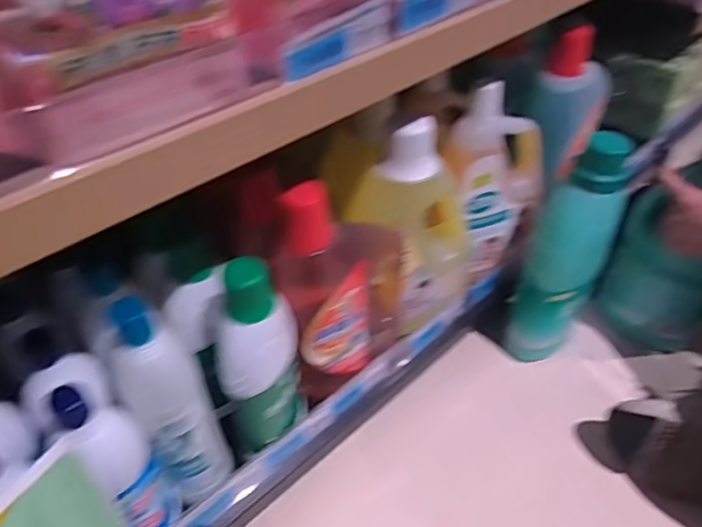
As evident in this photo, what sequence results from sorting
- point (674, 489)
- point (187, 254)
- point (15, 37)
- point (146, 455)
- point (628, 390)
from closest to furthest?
point (15, 37), point (146, 455), point (187, 254), point (674, 489), point (628, 390)

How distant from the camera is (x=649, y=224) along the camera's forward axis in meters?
0.715

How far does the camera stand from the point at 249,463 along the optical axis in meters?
0.577

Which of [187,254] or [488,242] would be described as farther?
[488,242]

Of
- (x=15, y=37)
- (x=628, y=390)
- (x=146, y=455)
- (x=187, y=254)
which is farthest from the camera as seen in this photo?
(x=628, y=390)

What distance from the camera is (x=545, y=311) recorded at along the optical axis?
739 mm

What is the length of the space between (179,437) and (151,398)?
0.058 m

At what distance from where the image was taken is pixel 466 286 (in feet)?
2.422

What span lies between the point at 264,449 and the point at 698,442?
1.515ft

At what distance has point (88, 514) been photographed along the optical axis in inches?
12.80

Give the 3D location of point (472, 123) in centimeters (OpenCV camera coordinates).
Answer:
(14.1, -16.2, 64.1)

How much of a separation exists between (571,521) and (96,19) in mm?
777

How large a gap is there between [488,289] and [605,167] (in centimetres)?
23.4

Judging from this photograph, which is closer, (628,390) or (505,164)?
(505,164)

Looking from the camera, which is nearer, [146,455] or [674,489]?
[146,455]

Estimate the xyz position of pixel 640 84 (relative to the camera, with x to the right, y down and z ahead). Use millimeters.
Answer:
(527, -325, 1008)

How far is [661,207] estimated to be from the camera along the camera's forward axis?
27.23 inches

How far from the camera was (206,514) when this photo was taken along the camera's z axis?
0.544 m

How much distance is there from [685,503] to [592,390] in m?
0.170

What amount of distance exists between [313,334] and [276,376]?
0.194 feet

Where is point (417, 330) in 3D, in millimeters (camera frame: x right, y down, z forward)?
(84, 84, 697)

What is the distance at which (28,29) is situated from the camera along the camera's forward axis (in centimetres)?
24.9

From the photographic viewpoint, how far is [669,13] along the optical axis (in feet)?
3.032
